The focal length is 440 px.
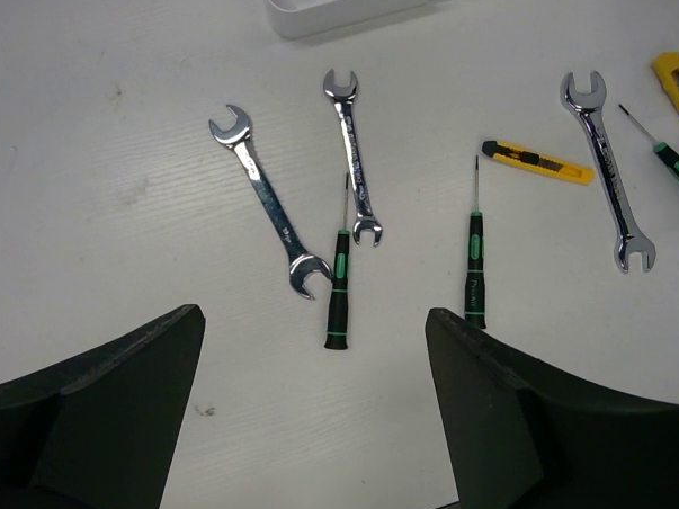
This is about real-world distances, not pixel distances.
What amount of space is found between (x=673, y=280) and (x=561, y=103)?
185 mm

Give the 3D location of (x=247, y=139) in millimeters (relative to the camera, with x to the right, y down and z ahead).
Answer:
(-76, -94, 361)

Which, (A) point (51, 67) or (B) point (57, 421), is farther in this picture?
(A) point (51, 67)

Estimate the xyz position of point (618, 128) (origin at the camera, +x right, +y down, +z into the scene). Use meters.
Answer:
(0.243, -0.109, 0.387)

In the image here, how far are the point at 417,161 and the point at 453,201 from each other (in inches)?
1.77

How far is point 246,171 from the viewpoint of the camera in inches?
14.22

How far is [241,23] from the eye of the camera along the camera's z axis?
1.193 feet

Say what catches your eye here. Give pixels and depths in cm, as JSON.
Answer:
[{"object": "screwdriver", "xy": [337, 287], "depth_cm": 35.7}]

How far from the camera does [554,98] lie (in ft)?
1.26

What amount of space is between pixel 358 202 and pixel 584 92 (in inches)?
8.65

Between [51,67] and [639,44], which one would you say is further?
[639,44]

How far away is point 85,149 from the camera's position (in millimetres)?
353

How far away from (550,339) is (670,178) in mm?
177

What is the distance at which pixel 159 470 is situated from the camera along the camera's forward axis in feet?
0.37

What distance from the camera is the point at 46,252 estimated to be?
34.9 centimetres

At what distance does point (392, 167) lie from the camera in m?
0.37

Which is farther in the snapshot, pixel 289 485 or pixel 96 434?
pixel 289 485

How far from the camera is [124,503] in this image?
9.2 cm
